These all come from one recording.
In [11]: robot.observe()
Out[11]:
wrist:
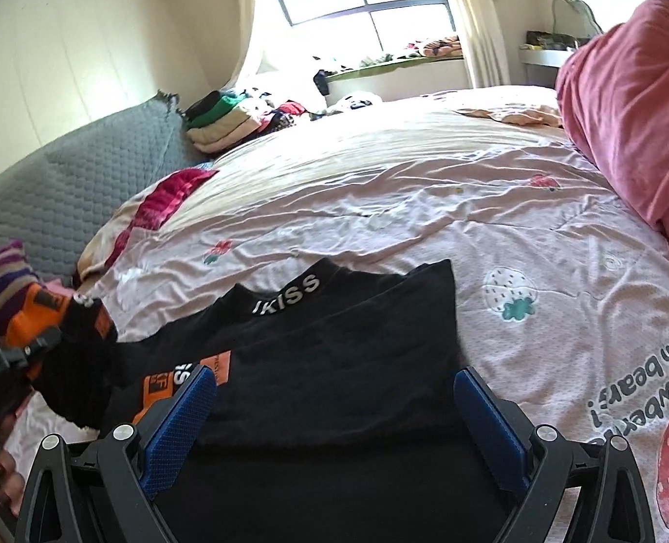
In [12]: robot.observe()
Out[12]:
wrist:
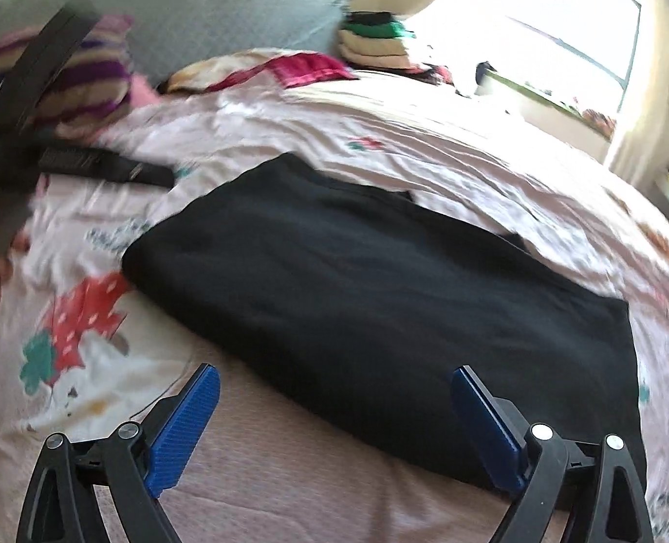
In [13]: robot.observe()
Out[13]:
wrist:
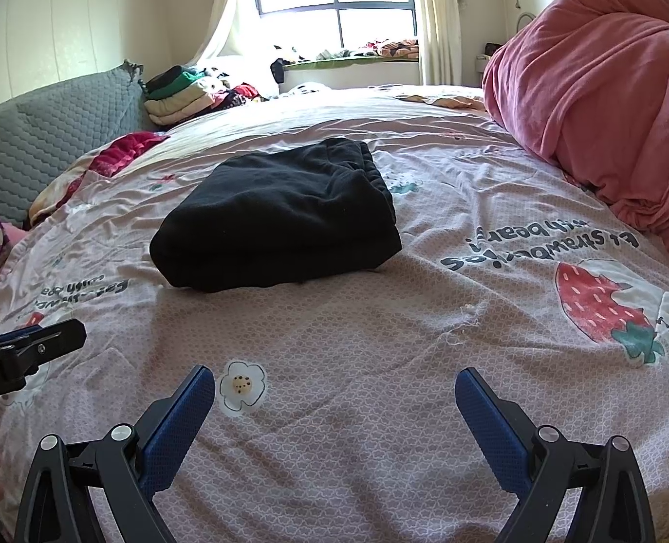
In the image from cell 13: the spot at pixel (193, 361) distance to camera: 168mm.
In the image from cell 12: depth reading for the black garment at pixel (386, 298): 193mm.
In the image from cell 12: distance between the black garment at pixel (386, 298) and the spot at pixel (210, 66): 933mm.
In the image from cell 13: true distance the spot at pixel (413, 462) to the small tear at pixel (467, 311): 90mm.
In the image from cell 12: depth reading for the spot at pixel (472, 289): 225mm.
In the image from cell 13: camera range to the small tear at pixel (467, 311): 159mm.
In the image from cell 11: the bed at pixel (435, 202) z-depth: 432mm.
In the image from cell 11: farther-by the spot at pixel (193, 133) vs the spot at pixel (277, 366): 1392mm.
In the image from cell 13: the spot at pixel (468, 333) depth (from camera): 149mm.
